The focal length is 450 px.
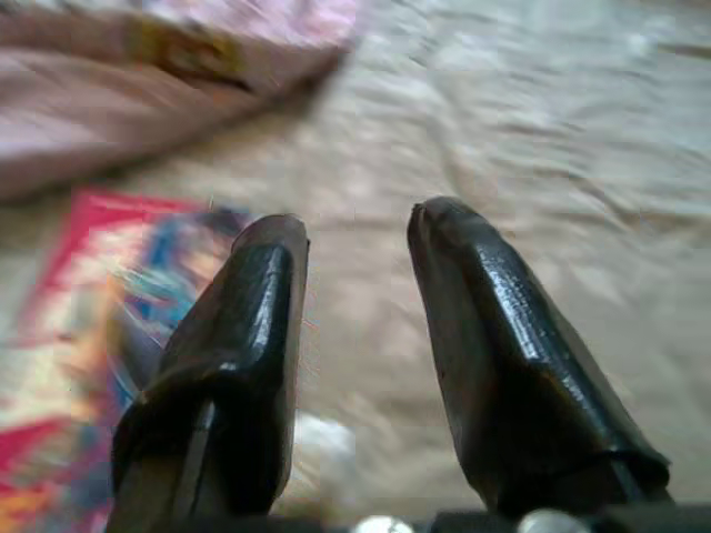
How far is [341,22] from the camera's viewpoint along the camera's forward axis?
437 millimetres

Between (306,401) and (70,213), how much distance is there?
19.0 centimetres

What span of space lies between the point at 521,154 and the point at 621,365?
201 millimetres

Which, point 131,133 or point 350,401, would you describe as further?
point 131,133

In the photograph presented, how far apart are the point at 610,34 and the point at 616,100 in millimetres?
138

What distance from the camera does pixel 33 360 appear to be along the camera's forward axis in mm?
229

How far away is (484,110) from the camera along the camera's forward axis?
0.433 meters

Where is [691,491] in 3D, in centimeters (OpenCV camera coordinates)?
(20.1, 13.5, 26.4)

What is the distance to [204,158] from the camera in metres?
0.333

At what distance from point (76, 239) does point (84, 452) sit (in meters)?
0.127

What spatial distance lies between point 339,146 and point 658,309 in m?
0.279

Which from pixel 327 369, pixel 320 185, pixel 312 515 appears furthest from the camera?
pixel 320 185

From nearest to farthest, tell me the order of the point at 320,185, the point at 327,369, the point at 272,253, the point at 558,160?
the point at 272,253 → the point at 327,369 → the point at 320,185 → the point at 558,160

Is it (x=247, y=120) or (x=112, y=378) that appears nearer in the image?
(x=112, y=378)

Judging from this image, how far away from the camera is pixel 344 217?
1.075ft

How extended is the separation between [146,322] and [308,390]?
0.323ft

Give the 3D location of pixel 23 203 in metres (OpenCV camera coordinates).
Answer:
(-0.210, -0.038, 0.282)

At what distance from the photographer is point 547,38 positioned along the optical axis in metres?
0.530

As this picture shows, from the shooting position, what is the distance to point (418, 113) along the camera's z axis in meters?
0.411

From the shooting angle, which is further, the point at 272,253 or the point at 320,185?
the point at 320,185

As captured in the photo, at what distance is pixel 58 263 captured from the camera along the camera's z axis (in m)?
0.261

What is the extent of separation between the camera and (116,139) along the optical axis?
0.969 ft

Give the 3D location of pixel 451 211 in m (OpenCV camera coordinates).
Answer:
(0.018, -0.010, 0.082)
